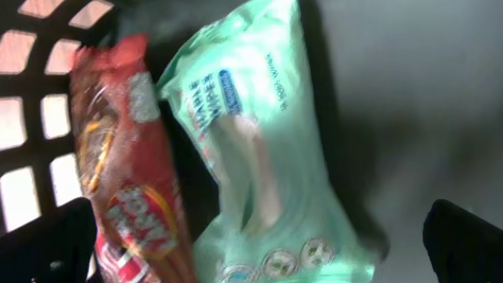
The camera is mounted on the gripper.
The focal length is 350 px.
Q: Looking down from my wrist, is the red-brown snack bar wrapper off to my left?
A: yes
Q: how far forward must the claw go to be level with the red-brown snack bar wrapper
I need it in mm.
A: 35 millimeters
